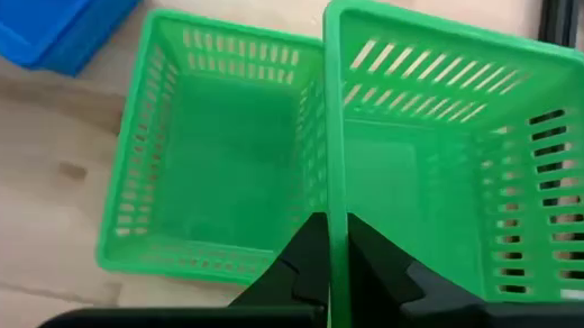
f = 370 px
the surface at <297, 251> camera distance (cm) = 8.0
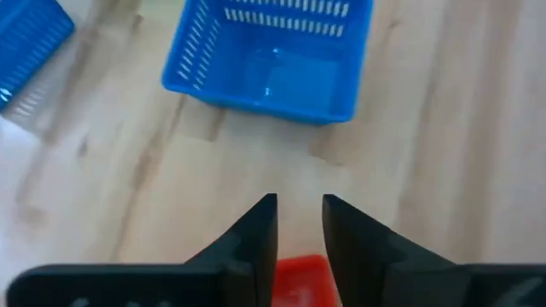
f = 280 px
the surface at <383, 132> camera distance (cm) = 26.1
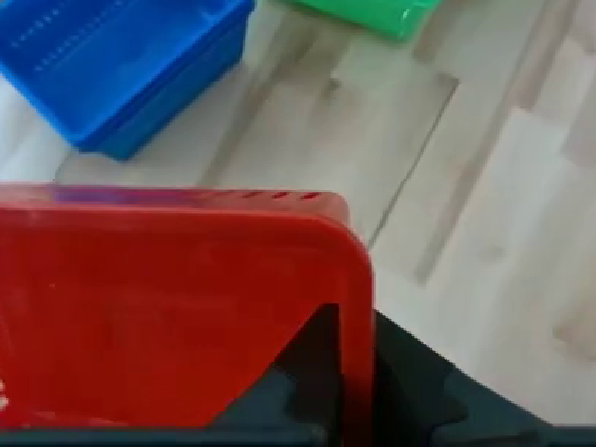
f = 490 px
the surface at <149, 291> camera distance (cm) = 16.3
